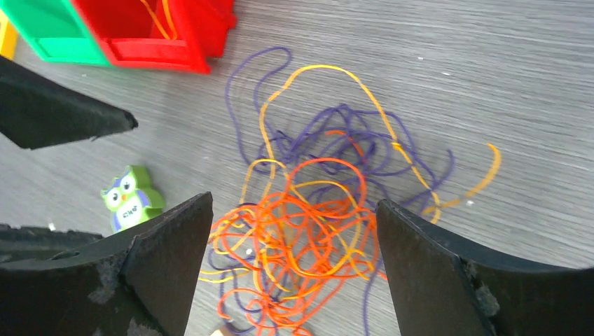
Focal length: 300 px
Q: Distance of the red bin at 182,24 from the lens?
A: Roughly 0.229 meters from the viewpoint.
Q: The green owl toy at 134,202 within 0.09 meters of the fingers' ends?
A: no
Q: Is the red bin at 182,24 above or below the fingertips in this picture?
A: The red bin at 182,24 appears above the fingertips in the picture.
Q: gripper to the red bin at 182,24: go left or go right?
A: Easy: left.
